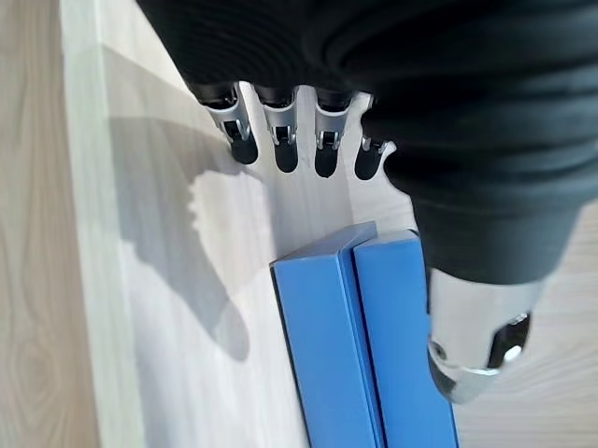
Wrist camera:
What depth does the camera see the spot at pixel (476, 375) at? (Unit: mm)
82 mm
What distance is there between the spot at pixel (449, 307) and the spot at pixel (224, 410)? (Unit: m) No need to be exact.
0.11 m
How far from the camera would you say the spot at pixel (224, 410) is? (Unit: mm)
135 mm
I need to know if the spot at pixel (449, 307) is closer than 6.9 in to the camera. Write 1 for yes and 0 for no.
1
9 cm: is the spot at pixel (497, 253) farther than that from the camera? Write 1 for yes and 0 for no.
0
